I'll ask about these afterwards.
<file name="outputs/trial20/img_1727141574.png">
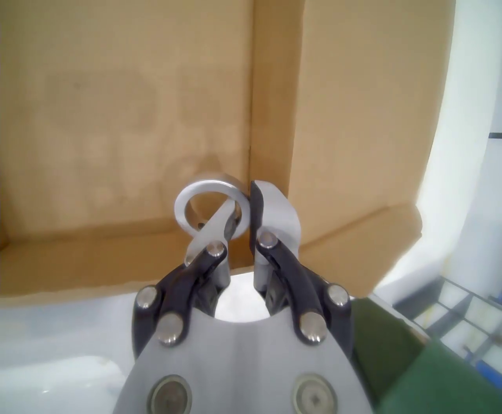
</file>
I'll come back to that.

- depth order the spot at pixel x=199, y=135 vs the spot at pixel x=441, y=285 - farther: the spot at pixel x=441, y=285
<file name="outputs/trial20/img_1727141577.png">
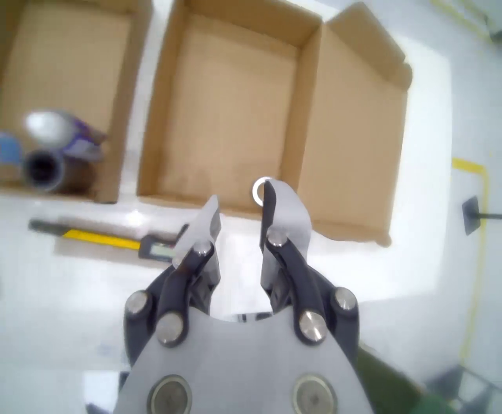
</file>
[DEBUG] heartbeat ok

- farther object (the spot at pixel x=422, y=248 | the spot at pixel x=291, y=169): the spot at pixel x=422, y=248
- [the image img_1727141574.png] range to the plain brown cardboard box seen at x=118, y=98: 5 inches
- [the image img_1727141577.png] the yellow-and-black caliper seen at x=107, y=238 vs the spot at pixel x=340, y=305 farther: the yellow-and-black caliper seen at x=107, y=238
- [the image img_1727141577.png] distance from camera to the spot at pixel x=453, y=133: 18 inches
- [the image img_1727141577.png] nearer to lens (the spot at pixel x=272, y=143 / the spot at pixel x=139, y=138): the spot at pixel x=139, y=138
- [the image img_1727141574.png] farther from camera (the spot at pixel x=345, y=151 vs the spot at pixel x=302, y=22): the spot at pixel x=345, y=151
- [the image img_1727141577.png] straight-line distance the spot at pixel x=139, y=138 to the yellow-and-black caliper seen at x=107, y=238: 6 inches
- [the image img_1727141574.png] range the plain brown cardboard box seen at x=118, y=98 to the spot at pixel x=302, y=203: 6 inches
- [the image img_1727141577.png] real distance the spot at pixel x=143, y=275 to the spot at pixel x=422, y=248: 23 inches
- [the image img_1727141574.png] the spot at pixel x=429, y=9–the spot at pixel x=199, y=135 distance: 11 inches
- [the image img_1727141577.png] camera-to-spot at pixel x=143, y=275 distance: 12 inches
